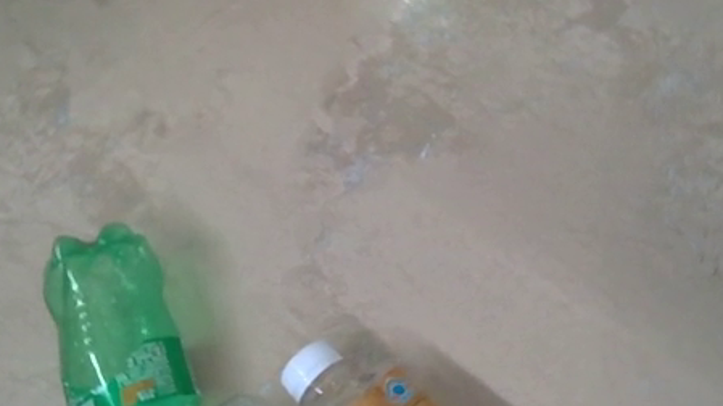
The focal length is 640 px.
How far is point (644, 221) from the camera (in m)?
0.332
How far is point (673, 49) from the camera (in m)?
0.364
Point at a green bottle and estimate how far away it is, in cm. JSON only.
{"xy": [123, 361], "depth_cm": 30.8}
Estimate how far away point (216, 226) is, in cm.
38.7
